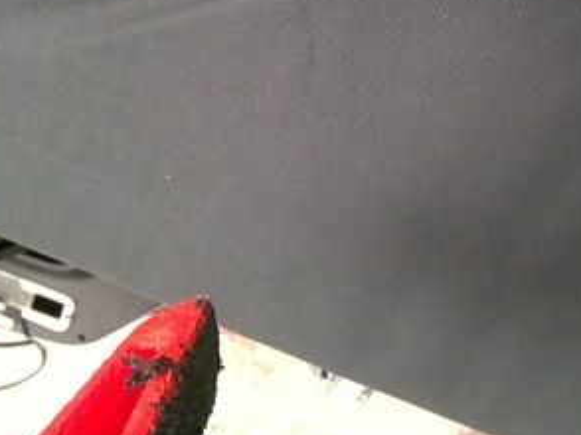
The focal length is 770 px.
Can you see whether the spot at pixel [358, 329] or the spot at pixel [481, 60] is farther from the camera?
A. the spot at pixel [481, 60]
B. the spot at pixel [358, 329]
B

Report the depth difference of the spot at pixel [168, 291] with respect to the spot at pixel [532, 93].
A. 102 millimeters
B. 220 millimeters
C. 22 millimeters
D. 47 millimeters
D

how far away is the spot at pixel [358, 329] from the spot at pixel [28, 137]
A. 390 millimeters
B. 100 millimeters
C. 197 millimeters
B

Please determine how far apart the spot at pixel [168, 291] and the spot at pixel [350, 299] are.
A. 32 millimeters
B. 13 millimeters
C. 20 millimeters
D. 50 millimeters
D

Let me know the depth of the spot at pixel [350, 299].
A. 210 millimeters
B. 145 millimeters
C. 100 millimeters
A

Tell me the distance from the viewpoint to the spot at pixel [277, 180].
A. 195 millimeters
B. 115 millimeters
A

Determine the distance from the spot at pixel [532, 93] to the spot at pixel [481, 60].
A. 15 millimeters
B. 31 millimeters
A

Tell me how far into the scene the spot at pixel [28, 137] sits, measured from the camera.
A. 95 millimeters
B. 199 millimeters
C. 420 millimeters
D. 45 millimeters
B

